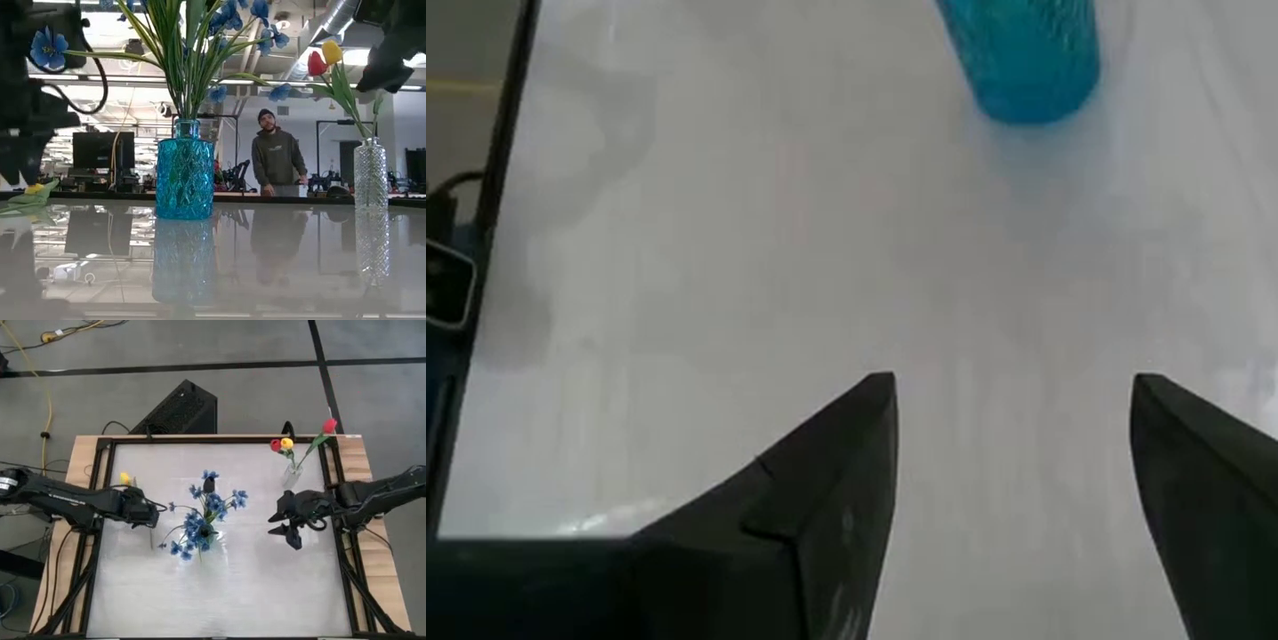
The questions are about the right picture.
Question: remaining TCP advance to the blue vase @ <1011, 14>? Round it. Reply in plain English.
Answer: In the pointing direction, the distance still to close between the jaws and the blue vase @ <1011, 14> is 19 cm.

